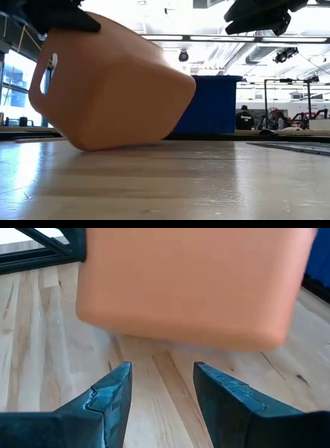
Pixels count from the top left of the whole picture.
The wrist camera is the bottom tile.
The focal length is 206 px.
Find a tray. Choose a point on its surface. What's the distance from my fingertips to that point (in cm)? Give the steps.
Where the fingertips would meet: at (163, 370), depth ~ 10.9 cm
Tray: at (192, 283), depth ~ 20.0 cm
Forward = object depth - fingertip depth = 20.0 - 10.9 = 9.1 cm
Right of the fingertips ~ 3.7 cm
Down from the fingertips ~ -6.9 cm
Total distance = sqrt(forward**2 + right**2 + down**2) = sqrt(9.1**2 + 3.7**2 + (-6.9)**2) = 12.0 cm
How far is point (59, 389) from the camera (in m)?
0.301
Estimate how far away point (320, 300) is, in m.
0.440
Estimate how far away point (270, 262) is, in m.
0.188
